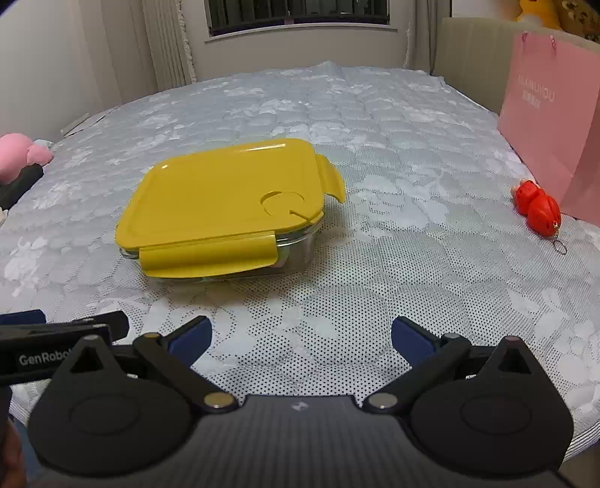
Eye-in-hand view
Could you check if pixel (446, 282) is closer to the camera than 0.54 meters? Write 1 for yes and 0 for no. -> 1
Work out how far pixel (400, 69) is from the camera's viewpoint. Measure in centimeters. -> It's about 103.8 centimeters away.
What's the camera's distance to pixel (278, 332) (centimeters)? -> That's 20.7 centimeters.
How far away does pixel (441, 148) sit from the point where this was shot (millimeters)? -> Depth: 416 millimeters.
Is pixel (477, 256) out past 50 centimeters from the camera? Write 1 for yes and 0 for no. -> 0
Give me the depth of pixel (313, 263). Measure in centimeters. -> 25.7 centimeters or so.
